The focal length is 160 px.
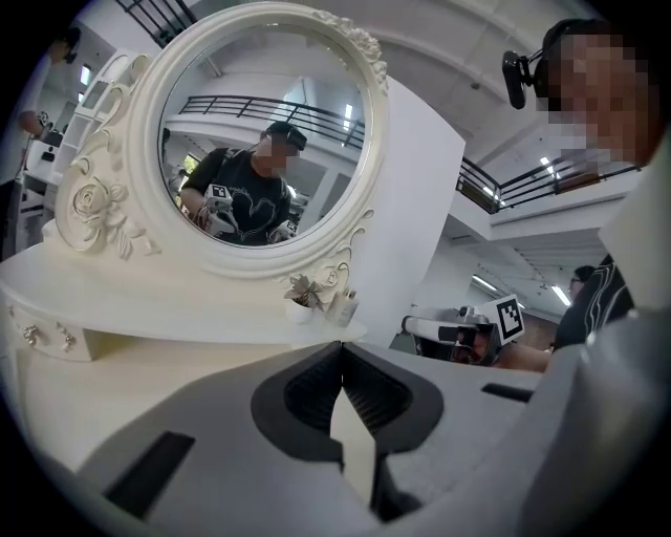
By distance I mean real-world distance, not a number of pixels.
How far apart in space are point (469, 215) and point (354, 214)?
292.6cm

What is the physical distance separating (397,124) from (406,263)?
0.706 metres

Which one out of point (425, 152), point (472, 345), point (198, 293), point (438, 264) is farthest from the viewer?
point (438, 264)

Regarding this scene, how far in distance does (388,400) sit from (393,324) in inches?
30.19

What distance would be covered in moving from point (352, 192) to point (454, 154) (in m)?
0.845

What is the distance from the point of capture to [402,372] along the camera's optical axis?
6.1 cm

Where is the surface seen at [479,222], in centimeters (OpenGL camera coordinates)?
(251.0, 76.4, -217.9)

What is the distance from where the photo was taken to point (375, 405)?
0.069 metres

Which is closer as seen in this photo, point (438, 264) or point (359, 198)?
point (359, 198)

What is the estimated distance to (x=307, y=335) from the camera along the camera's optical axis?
0.291 metres

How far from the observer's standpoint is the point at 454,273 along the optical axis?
10.904 feet

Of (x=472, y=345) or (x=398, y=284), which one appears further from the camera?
(x=398, y=284)

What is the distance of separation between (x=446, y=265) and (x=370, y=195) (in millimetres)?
3822

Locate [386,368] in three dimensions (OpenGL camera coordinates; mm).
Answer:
(24, -50, -67)

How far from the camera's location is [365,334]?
41.3 centimetres

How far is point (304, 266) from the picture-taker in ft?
1.182

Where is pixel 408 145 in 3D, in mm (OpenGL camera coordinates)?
(350, 595, -627)

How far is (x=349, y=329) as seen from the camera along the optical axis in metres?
0.392

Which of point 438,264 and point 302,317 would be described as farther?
point 438,264

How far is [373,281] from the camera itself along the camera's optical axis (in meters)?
0.686

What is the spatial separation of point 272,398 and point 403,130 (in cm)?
98.7

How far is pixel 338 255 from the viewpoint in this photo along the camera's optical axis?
0.428 meters

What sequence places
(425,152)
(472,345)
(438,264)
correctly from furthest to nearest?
1. (438,264)
2. (425,152)
3. (472,345)
